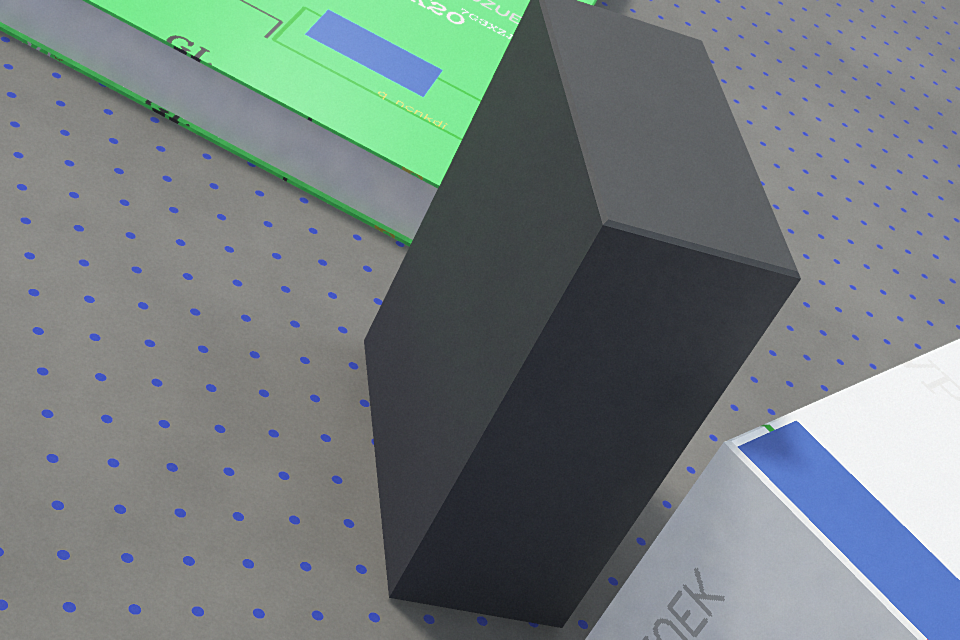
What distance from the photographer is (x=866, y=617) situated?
27.3cm

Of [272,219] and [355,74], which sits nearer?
[272,219]

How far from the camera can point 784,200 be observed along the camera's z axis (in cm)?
51.6

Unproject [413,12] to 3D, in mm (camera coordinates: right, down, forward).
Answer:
(-19, -88, 464)

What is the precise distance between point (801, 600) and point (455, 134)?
7.19 inches

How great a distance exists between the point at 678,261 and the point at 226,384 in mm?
119

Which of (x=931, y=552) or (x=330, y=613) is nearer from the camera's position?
(x=931, y=552)

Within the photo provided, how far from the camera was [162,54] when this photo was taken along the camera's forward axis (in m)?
0.405

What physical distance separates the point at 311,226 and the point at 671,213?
149 millimetres

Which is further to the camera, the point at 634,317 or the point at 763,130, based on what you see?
the point at 763,130

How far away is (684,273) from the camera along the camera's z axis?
0.273 meters

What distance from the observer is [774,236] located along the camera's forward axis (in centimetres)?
28.3

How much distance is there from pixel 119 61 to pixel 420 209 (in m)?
0.085

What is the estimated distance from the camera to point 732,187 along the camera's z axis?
0.290 metres

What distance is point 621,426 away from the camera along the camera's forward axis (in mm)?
295

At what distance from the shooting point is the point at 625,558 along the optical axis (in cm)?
35.8

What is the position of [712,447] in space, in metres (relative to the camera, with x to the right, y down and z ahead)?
(0.058, 0.032, 0.402)
